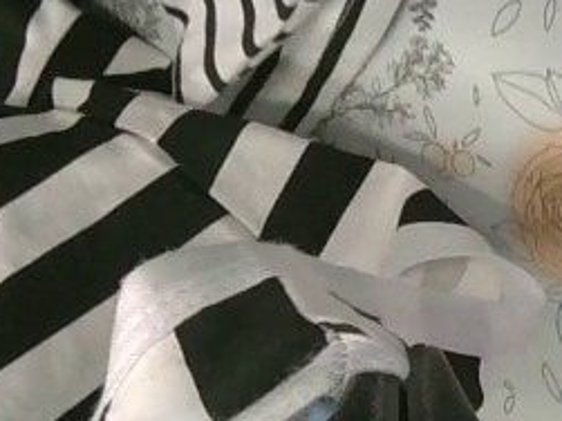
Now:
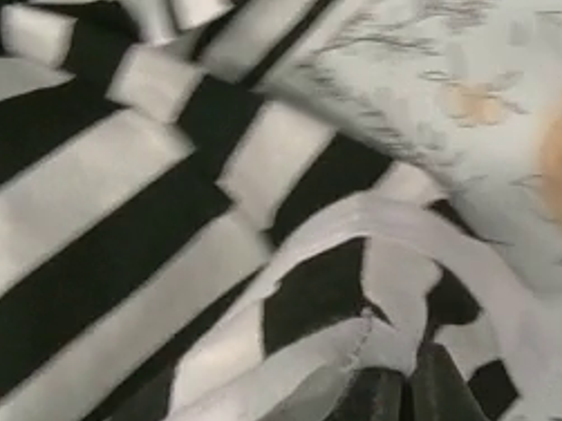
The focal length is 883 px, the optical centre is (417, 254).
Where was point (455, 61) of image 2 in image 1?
[430, 122]
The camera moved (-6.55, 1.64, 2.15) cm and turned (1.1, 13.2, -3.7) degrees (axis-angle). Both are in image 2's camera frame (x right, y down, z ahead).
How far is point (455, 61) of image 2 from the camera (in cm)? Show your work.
Match in image 1: (430, 122)
Lens distortion: small
Corrected for the turn = (430, 122) rotated by (-1.1, -13.2, 3.7) degrees = (232, 131)
Shift in x = 232 - 455 = -223 px
Pixels from centre = 232 - 417 = -185 px
Depth = (focal length * move right - pixels from centre * move ahead) / shift = (883 * (-6.55) - (-185) * 2.15) / (-223) = (-5783.65 - (-397.75)) / (-223) = -5385.9 / (-223) = 24.2 cm
